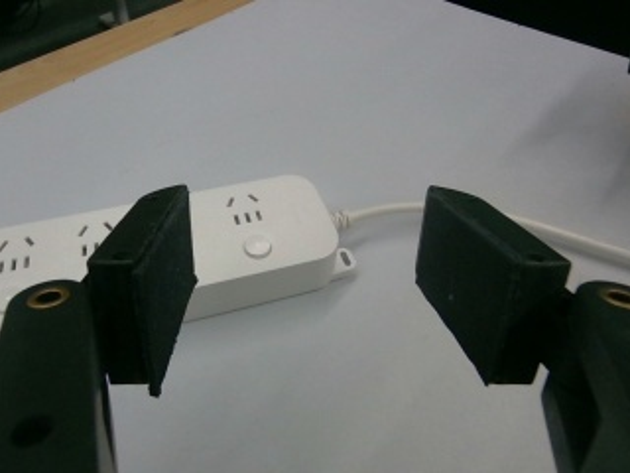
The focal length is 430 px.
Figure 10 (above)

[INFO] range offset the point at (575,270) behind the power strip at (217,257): 5.4 cm
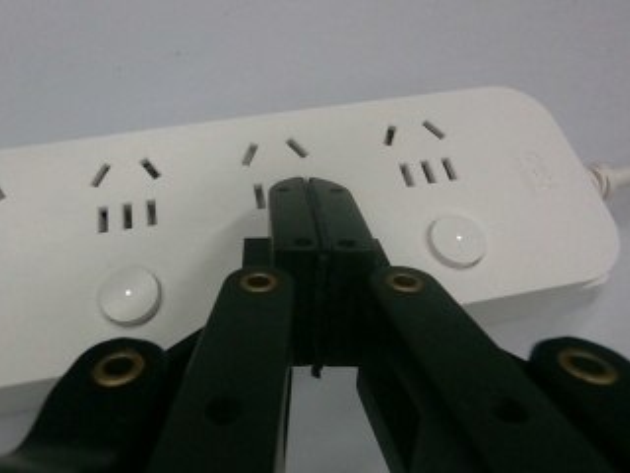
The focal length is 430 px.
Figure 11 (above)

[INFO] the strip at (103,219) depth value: 11.1 cm
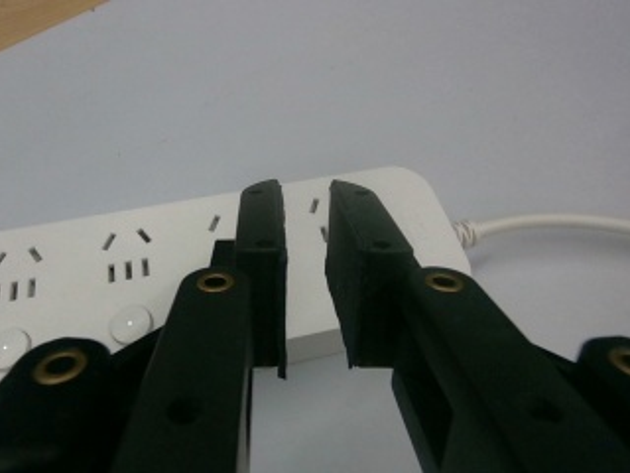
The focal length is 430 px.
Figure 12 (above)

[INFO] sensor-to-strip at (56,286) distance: 15.0 cm
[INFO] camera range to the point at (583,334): 19.7 cm
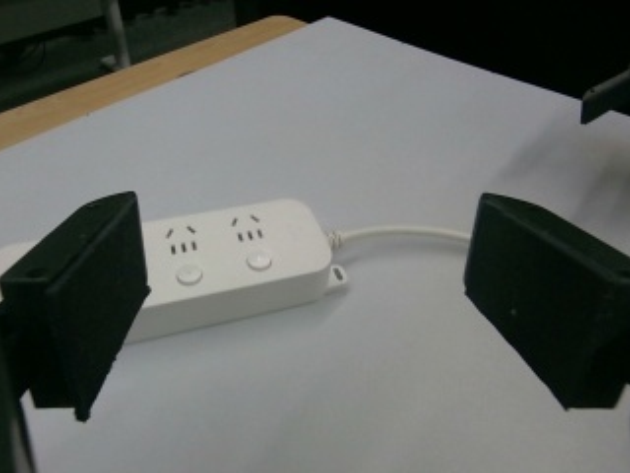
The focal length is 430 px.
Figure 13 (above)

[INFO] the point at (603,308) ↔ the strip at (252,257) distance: 20.2 cm
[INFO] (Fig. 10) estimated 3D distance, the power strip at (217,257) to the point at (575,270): 22.1 cm
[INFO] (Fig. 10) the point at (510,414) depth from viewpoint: 21.9 cm
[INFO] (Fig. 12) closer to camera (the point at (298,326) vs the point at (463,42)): the point at (298,326)
